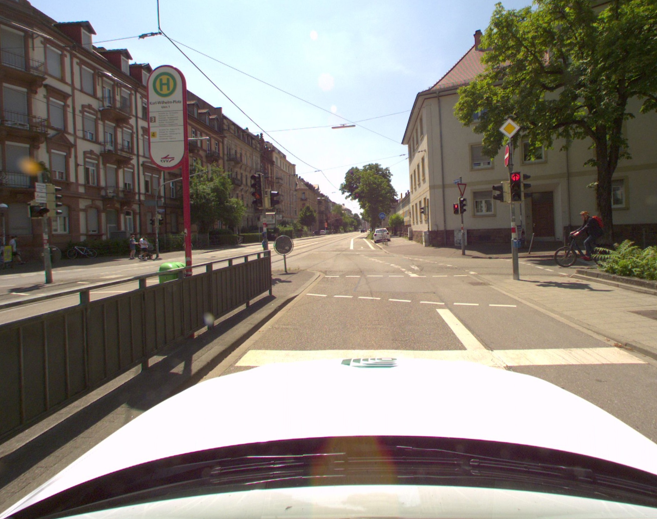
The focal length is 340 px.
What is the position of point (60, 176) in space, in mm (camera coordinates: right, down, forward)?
(-19120, -6046, 26456)

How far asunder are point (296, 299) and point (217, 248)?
3156 cm

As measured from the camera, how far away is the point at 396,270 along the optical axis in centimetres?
1229

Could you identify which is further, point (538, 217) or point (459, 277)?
point (538, 217)

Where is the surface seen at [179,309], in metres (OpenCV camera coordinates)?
(-1.79, 0.59, 4.49)

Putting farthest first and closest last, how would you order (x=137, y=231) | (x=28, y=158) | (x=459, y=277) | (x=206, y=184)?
1. (x=206, y=184)
2. (x=137, y=231)
3. (x=28, y=158)
4. (x=459, y=277)

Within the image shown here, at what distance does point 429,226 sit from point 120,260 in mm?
21146

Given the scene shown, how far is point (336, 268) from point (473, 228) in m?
12.2

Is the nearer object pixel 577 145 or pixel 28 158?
pixel 577 145

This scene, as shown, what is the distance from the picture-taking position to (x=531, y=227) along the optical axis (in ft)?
65.1

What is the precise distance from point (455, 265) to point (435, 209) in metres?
10.2

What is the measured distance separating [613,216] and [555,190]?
10.8 ft

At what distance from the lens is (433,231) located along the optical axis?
22.5m

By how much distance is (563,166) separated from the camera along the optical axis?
59.3 feet

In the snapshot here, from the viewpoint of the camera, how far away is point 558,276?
31.0 feet

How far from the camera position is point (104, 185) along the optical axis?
30082 millimetres

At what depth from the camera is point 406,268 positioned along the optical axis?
12.8 meters

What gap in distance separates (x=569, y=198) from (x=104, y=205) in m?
34.1

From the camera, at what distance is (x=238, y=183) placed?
54.5 meters

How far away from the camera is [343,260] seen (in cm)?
1690

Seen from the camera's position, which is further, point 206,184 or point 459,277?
point 206,184

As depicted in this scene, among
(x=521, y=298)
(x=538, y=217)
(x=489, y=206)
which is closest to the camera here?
(x=521, y=298)

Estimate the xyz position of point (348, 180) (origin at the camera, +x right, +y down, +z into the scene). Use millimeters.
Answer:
(3786, -14010, 60094)
